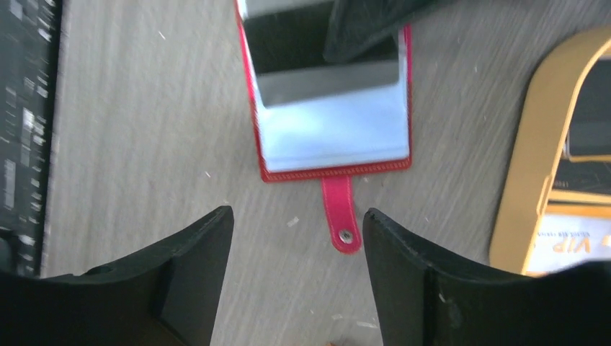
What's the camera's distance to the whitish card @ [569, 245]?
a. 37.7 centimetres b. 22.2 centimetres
b. 22.2 centimetres
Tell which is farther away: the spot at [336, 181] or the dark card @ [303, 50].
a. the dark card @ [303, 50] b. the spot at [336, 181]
b. the spot at [336, 181]
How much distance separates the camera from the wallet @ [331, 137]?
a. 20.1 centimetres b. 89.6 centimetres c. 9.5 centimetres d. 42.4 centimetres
a. 20.1 centimetres
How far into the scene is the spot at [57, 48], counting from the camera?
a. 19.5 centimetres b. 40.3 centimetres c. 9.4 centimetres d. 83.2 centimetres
a. 19.5 centimetres
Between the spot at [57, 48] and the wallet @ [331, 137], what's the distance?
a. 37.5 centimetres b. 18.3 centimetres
b. 18.3 centimetres
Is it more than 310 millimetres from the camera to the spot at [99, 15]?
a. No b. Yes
a. No
